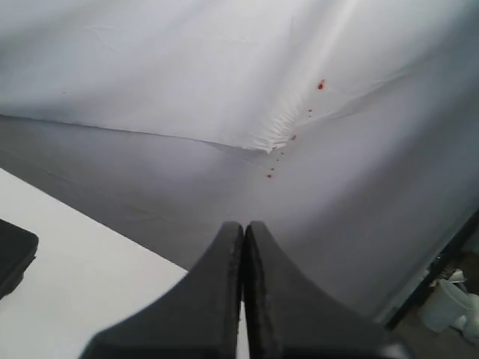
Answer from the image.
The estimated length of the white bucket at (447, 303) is 39.5 cm.
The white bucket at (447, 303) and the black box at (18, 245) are 322.2 cm apart.
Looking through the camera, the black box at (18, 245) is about 48.6 cm away.
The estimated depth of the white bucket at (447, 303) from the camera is 289.2 cm.
